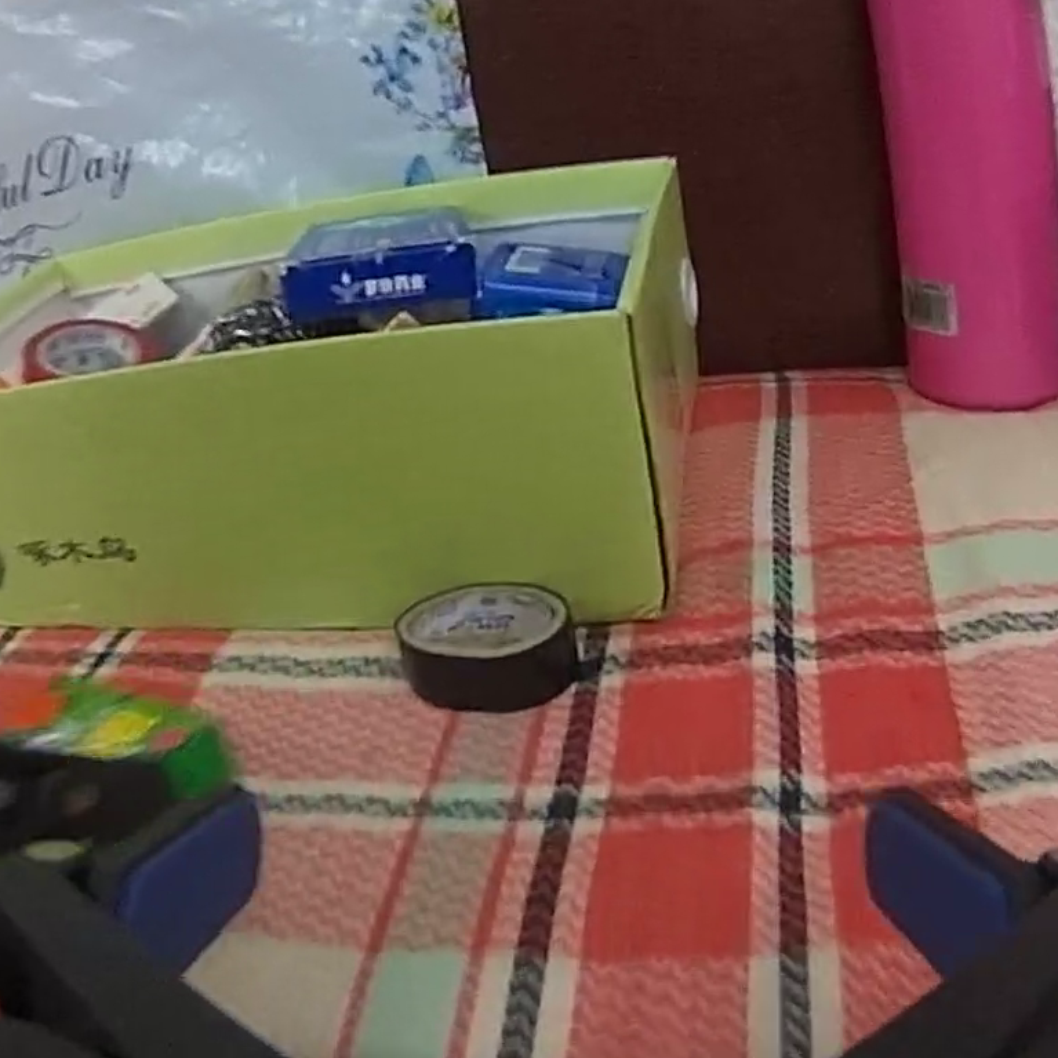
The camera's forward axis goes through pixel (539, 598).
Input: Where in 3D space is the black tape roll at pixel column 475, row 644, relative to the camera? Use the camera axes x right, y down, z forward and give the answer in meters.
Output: (-0.021, 0.025, 0.256)
